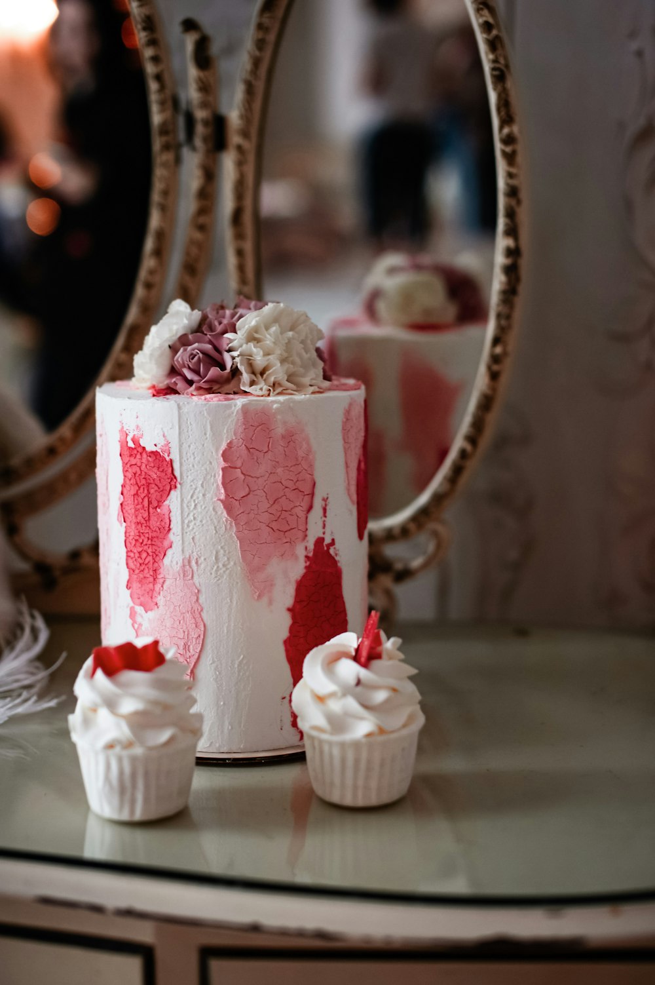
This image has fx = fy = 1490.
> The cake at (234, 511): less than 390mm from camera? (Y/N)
N
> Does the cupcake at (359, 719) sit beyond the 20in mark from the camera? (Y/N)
Y
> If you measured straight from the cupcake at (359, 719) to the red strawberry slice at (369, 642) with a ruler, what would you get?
About 4.3cm, straight-line.
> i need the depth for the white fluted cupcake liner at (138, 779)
Estimated at 77.8cm.
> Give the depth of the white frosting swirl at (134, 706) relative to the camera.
Close to 77.0cm.
